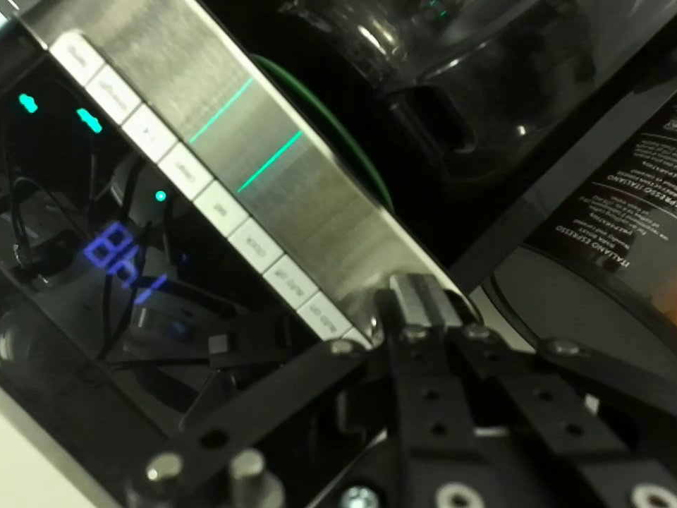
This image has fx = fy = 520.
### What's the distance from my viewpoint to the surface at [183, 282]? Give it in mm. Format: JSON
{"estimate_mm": 165}

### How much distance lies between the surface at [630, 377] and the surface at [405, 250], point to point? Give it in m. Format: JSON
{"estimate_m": 0.077}

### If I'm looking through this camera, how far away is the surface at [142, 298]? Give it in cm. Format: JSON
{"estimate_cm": 16.4}

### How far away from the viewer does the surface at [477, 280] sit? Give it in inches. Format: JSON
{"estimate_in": 9.5}

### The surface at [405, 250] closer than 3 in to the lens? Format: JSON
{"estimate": false}

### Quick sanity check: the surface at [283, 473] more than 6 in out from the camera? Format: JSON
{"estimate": false}

